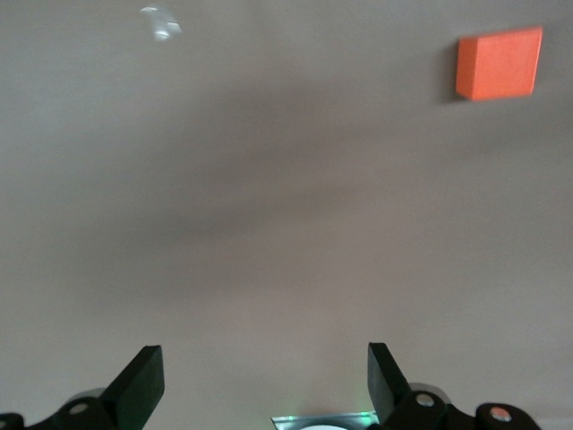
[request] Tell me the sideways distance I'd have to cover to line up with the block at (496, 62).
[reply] right: 18.1 centimetres
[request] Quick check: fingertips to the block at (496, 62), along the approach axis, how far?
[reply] about 13.6 centimetres
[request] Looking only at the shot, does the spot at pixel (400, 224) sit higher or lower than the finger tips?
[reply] higher
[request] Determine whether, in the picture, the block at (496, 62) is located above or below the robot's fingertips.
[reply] above
